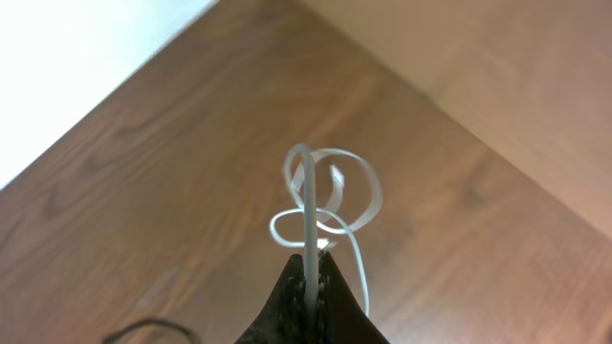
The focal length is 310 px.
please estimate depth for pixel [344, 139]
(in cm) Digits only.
49.7
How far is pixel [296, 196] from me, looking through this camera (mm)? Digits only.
471
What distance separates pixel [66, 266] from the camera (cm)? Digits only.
47.8
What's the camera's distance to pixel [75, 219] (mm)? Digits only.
494
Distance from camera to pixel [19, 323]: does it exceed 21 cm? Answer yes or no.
Yes.
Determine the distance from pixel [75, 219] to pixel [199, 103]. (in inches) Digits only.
10.7
